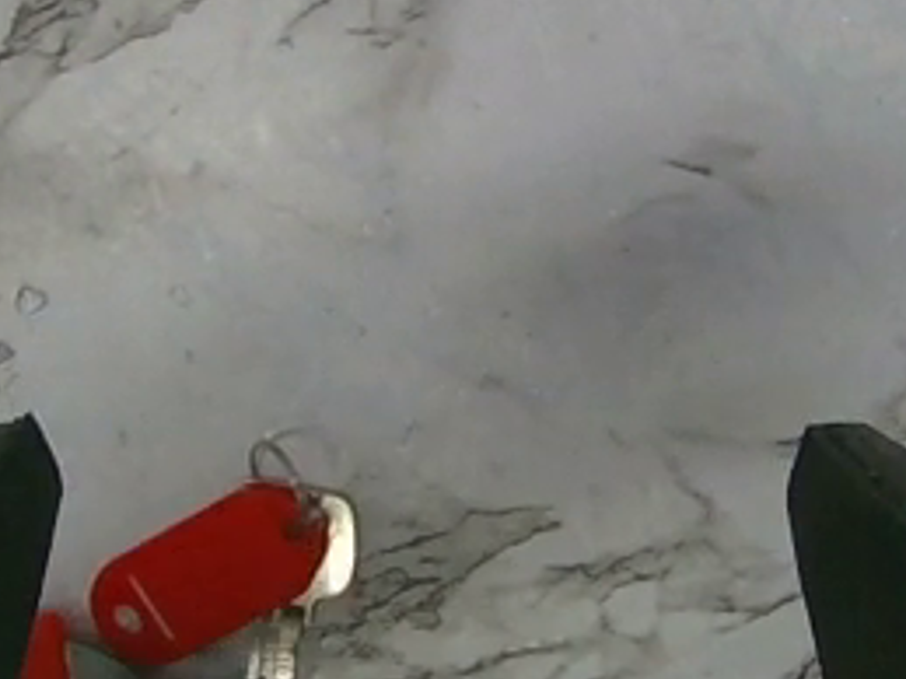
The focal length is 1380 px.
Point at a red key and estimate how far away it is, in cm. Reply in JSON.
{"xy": [232, 561], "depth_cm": 24.3}
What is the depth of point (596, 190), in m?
0.230
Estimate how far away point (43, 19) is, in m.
0.240
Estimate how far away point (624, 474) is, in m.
0.236
